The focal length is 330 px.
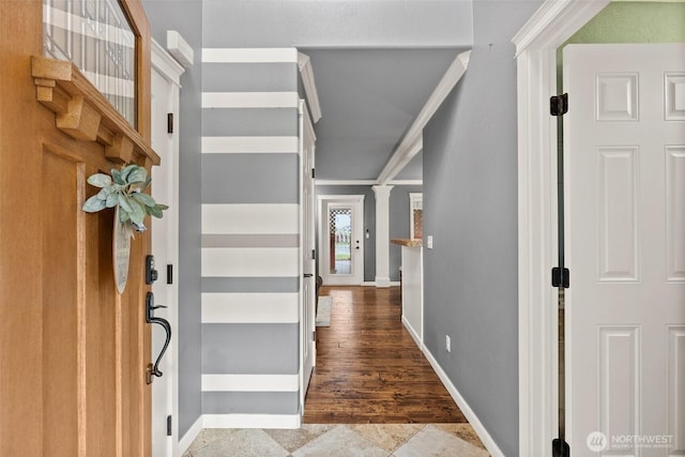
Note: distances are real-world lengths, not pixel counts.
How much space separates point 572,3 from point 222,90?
1.86 meters

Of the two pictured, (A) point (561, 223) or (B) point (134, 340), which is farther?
(A) point (561, 223)

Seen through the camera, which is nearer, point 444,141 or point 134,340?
point 134,340

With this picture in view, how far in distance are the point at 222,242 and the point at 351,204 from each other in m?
5.99

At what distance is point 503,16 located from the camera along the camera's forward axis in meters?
1.74

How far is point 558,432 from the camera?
149cm

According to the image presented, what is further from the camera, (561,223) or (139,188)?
(561,223)

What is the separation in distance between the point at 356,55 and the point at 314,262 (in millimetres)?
1670

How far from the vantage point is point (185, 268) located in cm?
188

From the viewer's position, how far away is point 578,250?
56.2 inches

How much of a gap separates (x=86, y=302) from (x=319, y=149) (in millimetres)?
4174

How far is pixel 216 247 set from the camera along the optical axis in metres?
2.09

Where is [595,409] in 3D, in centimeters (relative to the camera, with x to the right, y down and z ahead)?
(111, 79, 143)

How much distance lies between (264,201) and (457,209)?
1379 mm

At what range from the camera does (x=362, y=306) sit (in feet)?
18.2

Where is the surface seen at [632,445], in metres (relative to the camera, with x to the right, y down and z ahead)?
(1.28, 0.96, 1.44)

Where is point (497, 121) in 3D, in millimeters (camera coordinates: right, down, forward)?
(854, -591, 1805)

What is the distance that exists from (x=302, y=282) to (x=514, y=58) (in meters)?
1.77

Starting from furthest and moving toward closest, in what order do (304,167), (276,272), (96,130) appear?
(304,167), (276,272), (96,130)

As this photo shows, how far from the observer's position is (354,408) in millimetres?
2312

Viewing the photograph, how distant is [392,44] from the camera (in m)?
2.12

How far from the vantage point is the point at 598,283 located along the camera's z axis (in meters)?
1.43

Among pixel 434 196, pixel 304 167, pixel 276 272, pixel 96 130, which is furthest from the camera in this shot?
pixel 434 196
